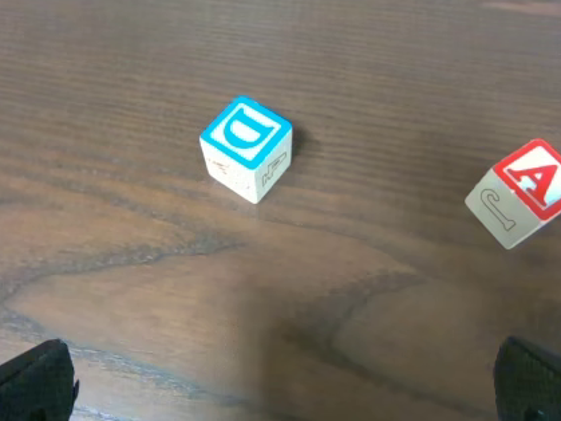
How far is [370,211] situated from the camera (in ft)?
0.650

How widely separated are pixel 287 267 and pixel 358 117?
0.289 feet

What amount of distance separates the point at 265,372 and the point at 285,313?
24 mm

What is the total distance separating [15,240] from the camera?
0.192m

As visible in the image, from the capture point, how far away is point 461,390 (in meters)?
0.164

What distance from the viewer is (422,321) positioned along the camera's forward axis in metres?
0.176

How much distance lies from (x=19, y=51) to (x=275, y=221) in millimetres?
180

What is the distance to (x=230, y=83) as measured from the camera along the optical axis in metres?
0.232

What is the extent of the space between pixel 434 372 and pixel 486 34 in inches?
7.49

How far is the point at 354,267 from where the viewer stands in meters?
0.186

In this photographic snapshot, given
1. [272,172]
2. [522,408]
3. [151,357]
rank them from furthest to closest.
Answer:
[272,172], [151,357], [522,408]

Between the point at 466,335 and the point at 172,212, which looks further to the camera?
the point at 172,212

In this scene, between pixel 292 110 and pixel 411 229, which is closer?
pixel 411 229

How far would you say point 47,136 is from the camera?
217mm

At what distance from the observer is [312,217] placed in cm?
19.7

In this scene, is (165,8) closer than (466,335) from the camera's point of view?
No

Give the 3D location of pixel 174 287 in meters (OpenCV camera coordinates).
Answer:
(-0.044, 0.032, 0.183)

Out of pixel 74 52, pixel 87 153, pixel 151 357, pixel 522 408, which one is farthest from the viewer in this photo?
pixel 74 52

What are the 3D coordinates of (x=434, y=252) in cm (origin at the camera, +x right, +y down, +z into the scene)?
(6.7, 1.8, 18.9)

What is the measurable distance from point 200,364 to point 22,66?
19.2 cm

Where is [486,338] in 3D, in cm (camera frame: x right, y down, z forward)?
(8.3, 5.1, 17.3)

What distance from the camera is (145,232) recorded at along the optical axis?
7.63 inches
